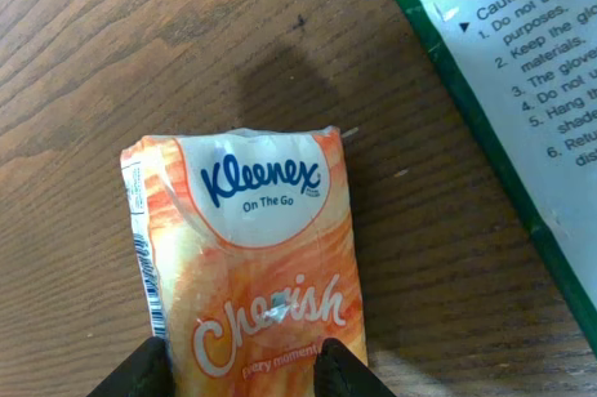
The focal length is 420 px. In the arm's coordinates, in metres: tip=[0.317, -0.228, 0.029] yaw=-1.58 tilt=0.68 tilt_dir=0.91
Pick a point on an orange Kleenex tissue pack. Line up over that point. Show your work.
Orange Kleenex tissue pack: pixel (239, 192)
Going straight down, the gripper lands at: (233, 361)
Error right in the image: about 0.004 m
Error up in the image: about 0.038 m
Image right, in the arm's axes = (cos(yaw), sin(yaw)) = (cos(-1.58), sin(-1.58)) = (-0.009, -1.000)
Image up, in the arm's axes = (-sin(yaw), cos(yaw)) = (1.000, -0.009)
Move = error right * image right + error up * image up = 0.004 * (-0.009, -1.000) + 0.038 * (1.000, -0.009) = (0.038, -0.004) m
Target = tip + move = (0.317, -0.228) + (0.038, -0.004) = (0.355, -0.232) m
Distance to move = sqrt(0.038^2 + (-0.004)^2) = 0.038 m
Already lined up (within 0.02 m)? 0.038 >= 0.02, so no
